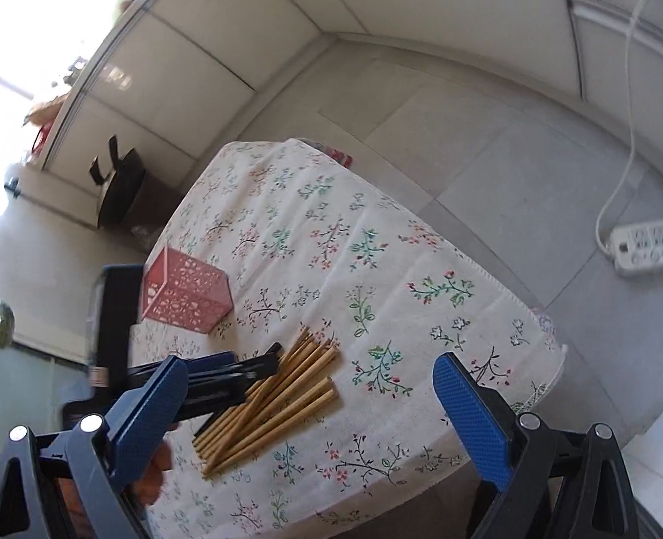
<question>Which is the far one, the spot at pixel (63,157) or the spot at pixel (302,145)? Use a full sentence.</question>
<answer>Between the spot at pixel (63,157) and the spot at pixel (302,145), the more distant from the lens is the spot at pixel (63,157).</answer>
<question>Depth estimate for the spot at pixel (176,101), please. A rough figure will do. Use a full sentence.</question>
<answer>In this image, the depth of the spot at pixel (176,101) is roughly 0.99 meters.</answer>
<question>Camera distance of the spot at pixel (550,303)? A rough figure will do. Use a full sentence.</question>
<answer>The z-distance from the camera to the spot at pixel (550,303) is 0.38 meters.</answer>
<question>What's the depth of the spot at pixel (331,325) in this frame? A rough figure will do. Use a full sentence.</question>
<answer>In this image, the depth of the spot at pixel (331,325) is roughly 0.28 meters.</answer>
